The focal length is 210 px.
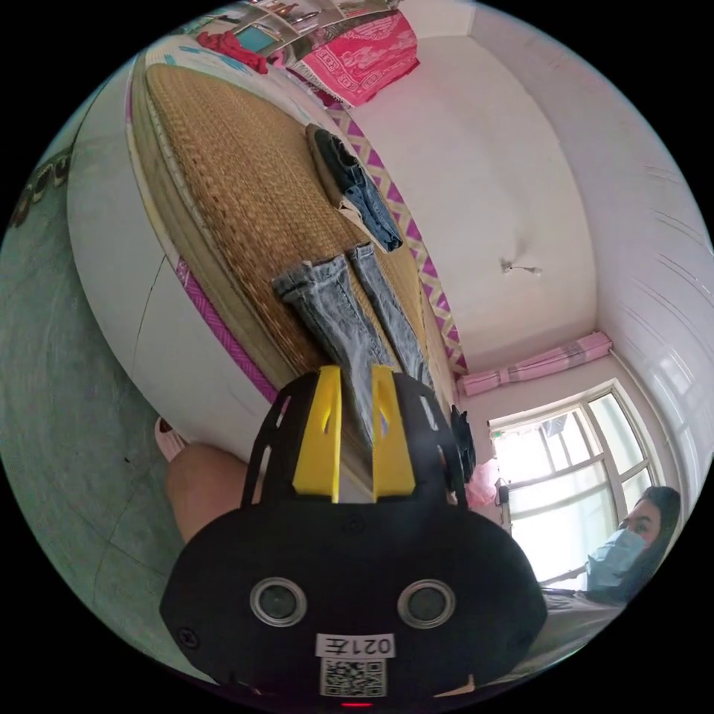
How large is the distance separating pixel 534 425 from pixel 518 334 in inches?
68.28

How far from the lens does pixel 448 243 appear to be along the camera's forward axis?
2780 millimetres

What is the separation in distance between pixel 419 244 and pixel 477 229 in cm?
96.0

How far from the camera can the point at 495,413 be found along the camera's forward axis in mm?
3217

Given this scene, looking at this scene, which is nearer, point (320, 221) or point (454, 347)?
point (320, 221)

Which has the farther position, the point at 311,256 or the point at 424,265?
the point at 424,265

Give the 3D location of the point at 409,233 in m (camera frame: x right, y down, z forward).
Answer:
(0.769, -2.006, 2.791)

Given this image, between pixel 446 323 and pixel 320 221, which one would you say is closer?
pixel 320 221

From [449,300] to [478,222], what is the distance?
139.6 cm

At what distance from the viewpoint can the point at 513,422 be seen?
9.852 feet

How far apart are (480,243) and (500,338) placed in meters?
1.840

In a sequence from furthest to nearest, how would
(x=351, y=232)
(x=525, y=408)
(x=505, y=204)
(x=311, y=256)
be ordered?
(x=525, y=408) > (x=505, y=204) > (x=351, y=232) > (x=311, y=256)

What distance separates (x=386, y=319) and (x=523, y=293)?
3.755 m

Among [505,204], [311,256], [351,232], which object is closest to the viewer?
[311,256]

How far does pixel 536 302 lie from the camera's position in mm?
2868

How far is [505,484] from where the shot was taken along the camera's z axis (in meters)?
2.417

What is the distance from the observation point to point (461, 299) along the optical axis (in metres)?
3.283

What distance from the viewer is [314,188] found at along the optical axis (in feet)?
1.558

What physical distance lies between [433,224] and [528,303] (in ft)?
7.179

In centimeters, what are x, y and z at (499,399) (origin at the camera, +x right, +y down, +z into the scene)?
(261.3, 65.4, 335.3)

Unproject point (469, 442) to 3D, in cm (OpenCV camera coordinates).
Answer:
(97.3, 69.6, 161.7)

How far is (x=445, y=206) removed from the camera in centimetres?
243.5

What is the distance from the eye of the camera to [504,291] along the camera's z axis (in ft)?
9.768
